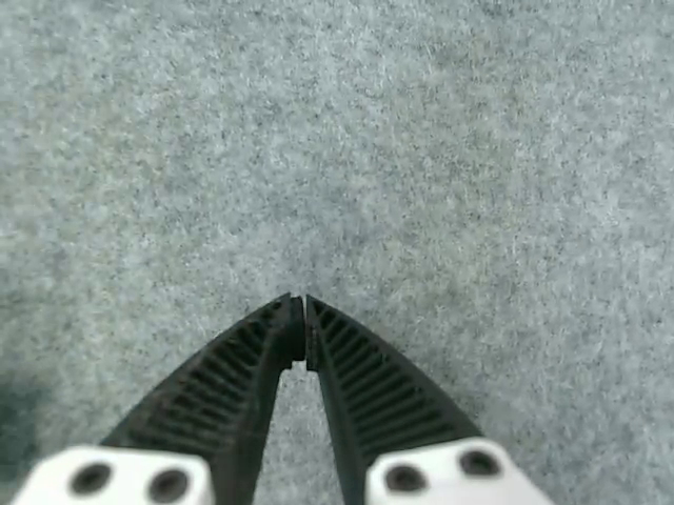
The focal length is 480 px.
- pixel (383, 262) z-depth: 0.167 m
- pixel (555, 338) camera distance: 0.180 m
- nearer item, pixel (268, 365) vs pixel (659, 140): pixel (268, 365)
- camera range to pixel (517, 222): 0.181 m
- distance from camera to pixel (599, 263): 0.186 m
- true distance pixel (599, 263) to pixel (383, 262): 0.087 m
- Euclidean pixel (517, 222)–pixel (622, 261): 0.047 m
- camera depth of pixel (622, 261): 0.188 m
